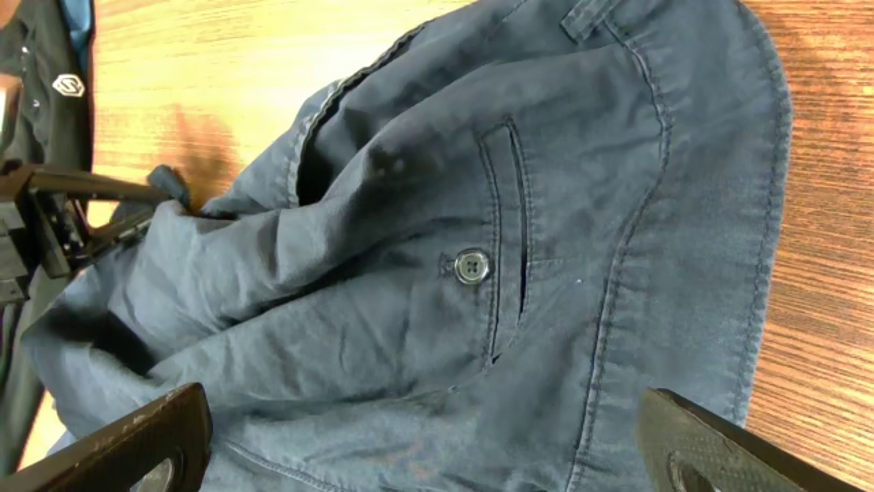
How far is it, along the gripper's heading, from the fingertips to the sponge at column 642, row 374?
not in this picture
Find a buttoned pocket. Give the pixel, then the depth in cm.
column 474, row 264, 20 centimetres
